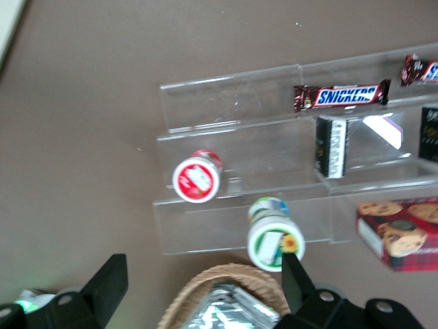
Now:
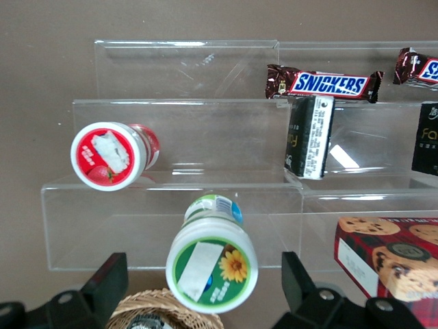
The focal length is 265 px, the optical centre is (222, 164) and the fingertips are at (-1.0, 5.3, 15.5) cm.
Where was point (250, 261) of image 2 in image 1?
[298, 239]
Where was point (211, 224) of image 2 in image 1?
[272, 220]
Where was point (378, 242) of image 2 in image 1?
[383, 220]
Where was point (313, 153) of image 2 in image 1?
[335, 160]
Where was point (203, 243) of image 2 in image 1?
[269, 232]
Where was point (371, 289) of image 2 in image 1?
[379, 251]
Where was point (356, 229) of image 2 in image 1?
[368, 212]
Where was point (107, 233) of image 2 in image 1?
[196, 228]
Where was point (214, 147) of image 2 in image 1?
[261, 159]
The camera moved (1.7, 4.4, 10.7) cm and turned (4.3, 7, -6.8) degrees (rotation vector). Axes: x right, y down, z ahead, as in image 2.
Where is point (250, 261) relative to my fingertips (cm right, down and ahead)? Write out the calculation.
In image 1: (298, 239)
Lens distortion: small
With the camera's turn undone = (298, 239) rotated by (-4.3, -7, 6.8) degrees = (255, 265)
Disparity in x = 255 − 250 = 5 px, too small to triangulate
Depth ≈ 15.3 cm
Right of the camera = (x − centre x) × depth / focal length = (250 − 222) × 15.3 / 265 = 1.6 cm
Down from the camera = (y − centre y) × depth / focal length = (261 − 164) × 15.3 / 265 = 5.6 cm
From the fingertips = (right, down, depth) − fingertips = (1.6, 5.6, 15.3) − (-1.0, 5.3, 15.5) = (2.6, 0.3, -0.2) cm
Is that point where the fingertips would close? maybe
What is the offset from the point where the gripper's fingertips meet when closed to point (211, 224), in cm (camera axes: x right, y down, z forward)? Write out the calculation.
In image 1: (272, 220)
Lens distortion: small
With the camera's turn undone = (272, 220) rotated by (-4.3, -7, 6.8) degrees = (232, 244)
Disparity in x = 232 − 211 = 21 px
Pixels from centre = 232 − 222 = 10 px
Depth = (focal length × move right − pixels from centre × move ahead) / disparity = (265 × 1.7 − 10 × 10.7) / 21 = (450.5 − 107) / 21 = 343.5 / 21 = 16.4 cm
Right of the camera = (x − centre x) × depth / focal length = (211 − 222) × 16.4 / 265 = -0.7 cm
Down from the camera = (y − centre y) × depth / focal length = (224 − 164) × 16.4 / 265 = 3.7 cm
From the fingertips = (right, down, depth) − fingertips = (-0.7, 3.7, 16.4) − (-1.0, 5.3, 15.5) = (0.3, -1.6, 0.9) cm
Is that point where the fingertips would close? maybe
